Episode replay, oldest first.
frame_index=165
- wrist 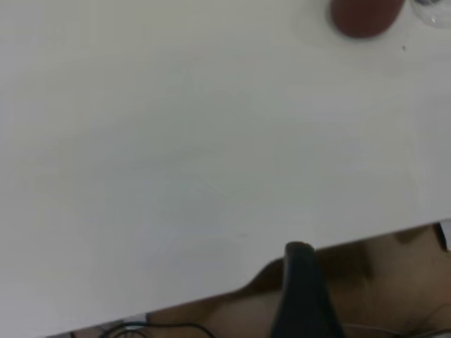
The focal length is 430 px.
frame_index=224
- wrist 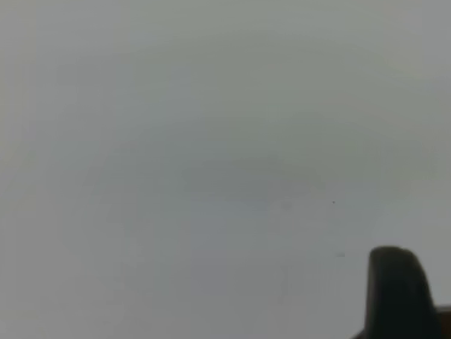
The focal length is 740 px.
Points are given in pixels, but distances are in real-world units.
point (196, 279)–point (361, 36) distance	20.5 centimeters.
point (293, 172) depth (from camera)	48.6 centimeters.
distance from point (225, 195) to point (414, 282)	37.7 centimeters.
